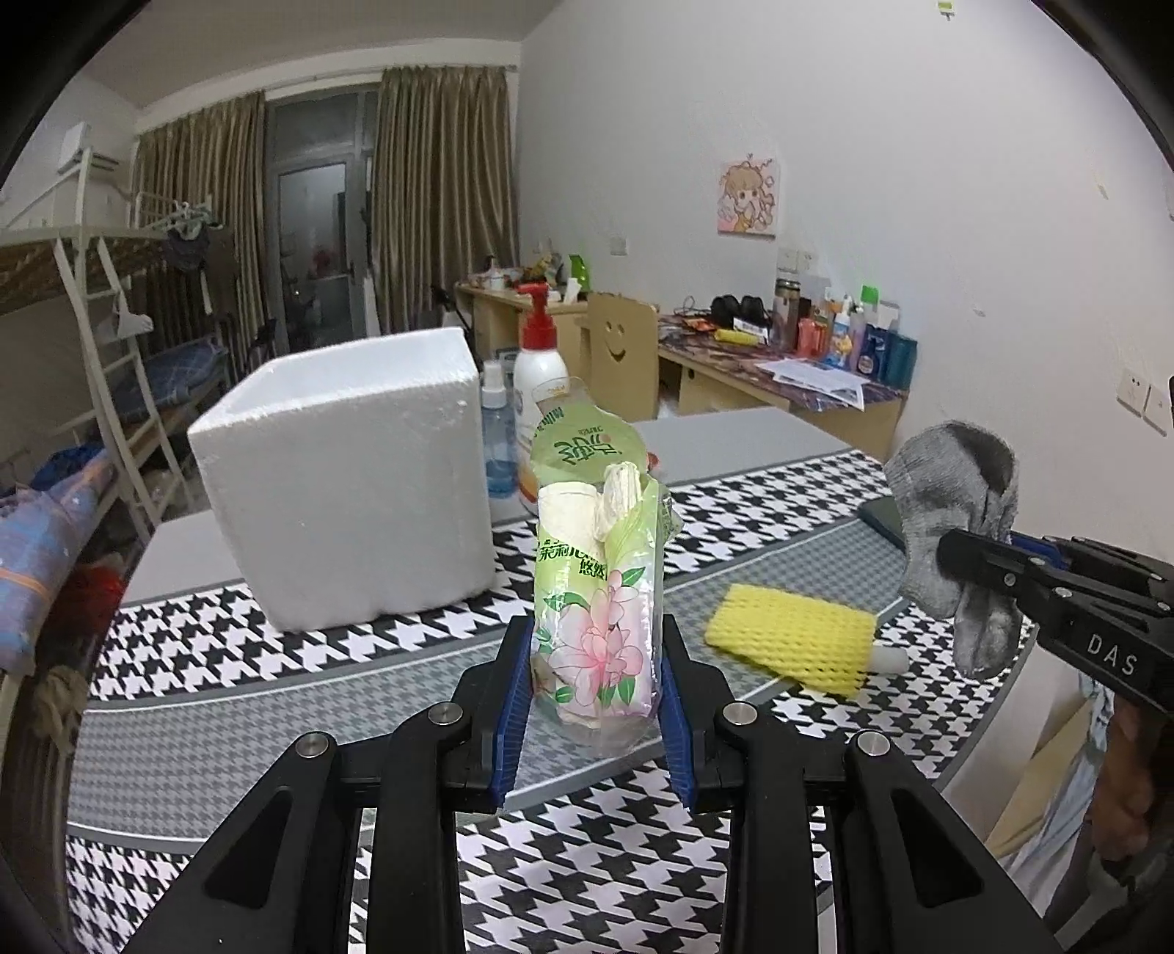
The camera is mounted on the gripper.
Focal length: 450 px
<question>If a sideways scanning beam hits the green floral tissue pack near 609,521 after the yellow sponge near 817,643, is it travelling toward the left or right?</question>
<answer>left</answer>
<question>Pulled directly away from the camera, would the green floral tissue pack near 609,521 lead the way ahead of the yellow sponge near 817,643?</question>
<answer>no</answer>
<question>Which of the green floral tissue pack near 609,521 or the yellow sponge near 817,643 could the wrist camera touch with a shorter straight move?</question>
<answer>the green floral tissue pack</answer>
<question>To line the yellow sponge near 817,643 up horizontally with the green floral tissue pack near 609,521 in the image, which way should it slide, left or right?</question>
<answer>left</answer>
